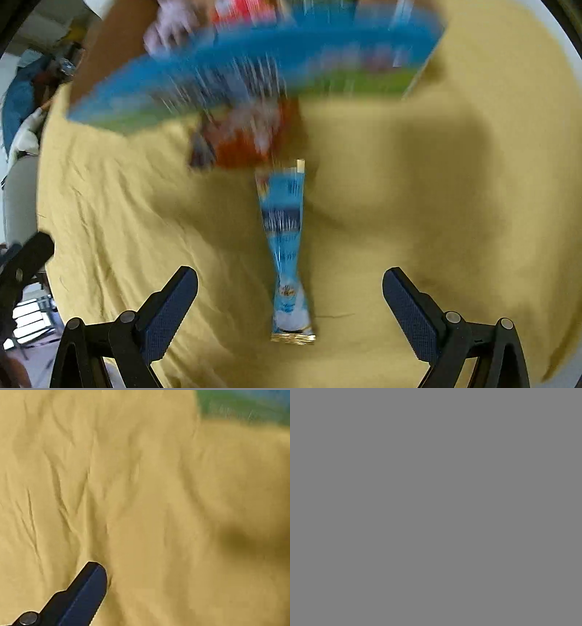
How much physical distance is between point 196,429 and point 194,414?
17mm

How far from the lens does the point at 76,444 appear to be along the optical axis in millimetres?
287

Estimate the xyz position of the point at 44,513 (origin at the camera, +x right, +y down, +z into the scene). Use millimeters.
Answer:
(-123, 8, 296)

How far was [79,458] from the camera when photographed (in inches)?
11.20

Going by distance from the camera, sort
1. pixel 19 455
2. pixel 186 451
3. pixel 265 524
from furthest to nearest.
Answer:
pixel 19 455 → pixel 186 451 → pixel 265 524

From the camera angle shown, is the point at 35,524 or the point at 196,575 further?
the point at 35,524

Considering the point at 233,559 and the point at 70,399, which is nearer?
the point at 233,559

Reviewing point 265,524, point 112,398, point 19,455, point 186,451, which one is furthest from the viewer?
point 19,455

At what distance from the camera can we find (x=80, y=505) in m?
0.280

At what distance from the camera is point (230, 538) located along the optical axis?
22.5 centimetres

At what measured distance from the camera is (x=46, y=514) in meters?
0.294

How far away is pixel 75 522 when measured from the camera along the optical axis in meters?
0.281

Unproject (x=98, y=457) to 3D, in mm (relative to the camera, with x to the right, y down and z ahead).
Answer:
(-53, -54, 276)

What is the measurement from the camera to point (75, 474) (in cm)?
28.5

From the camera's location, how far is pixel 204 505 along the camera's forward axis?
235mm

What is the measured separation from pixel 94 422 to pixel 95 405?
0.073 feet

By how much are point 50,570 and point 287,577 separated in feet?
0.844

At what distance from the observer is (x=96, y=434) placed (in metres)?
0.279

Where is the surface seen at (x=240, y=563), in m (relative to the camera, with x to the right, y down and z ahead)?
(0.086, 0.053, 0.221)

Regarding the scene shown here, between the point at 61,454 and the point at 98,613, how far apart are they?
185 millimetres

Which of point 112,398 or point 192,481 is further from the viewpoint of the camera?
point 112,398

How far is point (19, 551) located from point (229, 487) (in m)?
0.267

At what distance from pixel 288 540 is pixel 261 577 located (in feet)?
0.139
